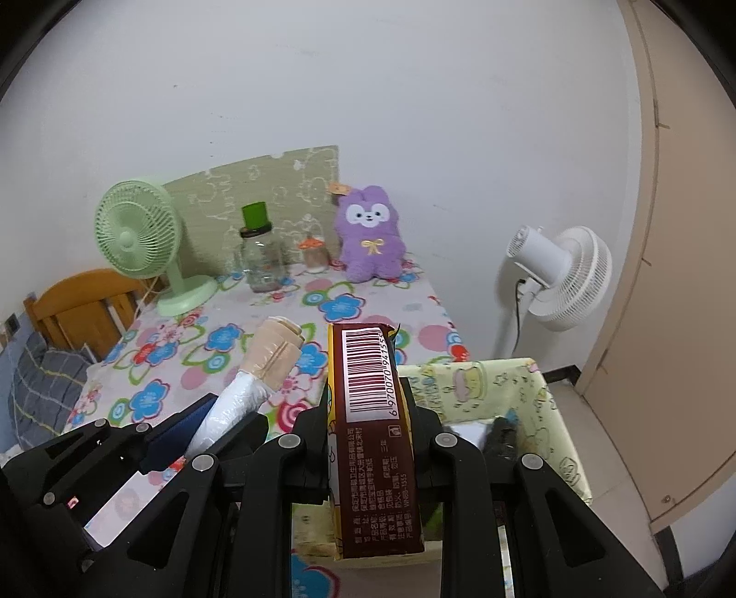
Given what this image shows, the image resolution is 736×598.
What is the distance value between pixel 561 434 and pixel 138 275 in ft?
2.332

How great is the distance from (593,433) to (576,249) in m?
0.926

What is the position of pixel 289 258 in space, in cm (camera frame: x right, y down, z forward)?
(-19.5, -14.4, 69.4)

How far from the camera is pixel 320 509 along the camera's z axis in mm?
144

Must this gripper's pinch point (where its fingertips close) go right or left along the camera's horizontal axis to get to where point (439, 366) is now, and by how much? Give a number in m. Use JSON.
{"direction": "right", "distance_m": 0.062}

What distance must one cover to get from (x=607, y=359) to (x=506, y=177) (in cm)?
90.3

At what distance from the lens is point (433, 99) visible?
1.645ft

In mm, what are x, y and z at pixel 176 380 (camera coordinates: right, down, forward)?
(-300, 103, 369)

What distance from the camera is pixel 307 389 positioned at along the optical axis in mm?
352

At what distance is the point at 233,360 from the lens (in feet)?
1.329

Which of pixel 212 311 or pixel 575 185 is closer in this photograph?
pixel 212 311

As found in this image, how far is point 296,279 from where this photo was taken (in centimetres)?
61.8

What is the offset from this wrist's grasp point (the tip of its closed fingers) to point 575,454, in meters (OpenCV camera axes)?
(0.149, 0.063, 0.014)

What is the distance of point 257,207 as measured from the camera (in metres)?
0.494

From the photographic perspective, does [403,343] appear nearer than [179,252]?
Yes

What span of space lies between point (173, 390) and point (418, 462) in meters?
0.422

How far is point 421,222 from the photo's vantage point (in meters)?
0.673

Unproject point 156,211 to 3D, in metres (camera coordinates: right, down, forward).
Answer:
(-0.382, -0.189, 0.388)

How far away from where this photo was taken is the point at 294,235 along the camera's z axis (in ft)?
2.174

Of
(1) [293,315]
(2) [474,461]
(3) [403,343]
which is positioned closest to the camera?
(2) [474,461]

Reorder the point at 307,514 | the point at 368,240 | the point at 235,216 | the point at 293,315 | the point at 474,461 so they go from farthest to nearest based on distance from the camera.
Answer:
the point at 235,216
the point at 368,240
the point at 293,315
the point at 307,514
the point at 474,461

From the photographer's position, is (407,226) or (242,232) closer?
(242,232)

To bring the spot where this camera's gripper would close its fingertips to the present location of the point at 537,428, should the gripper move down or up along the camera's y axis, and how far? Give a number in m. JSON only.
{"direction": "down", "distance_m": 0.059}

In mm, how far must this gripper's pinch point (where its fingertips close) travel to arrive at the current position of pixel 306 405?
226

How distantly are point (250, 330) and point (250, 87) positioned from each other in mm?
545

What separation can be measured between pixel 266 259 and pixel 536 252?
23.29 inches

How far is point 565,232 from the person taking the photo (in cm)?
60.1
